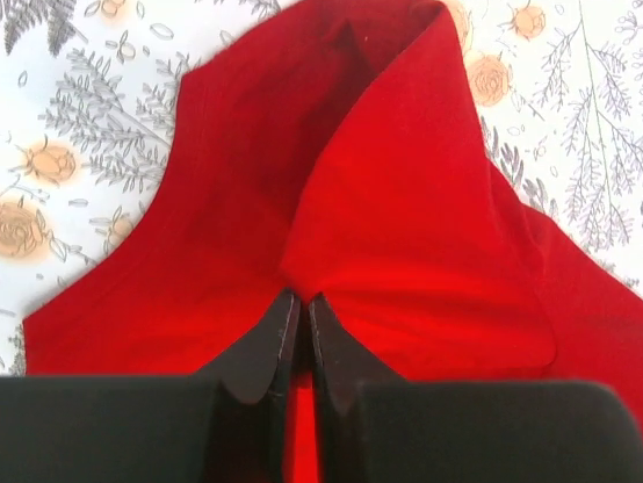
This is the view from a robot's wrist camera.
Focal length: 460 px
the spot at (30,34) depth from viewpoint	0.200m
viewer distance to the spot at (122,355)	0.239m
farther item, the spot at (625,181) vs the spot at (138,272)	the spot at (625,181)
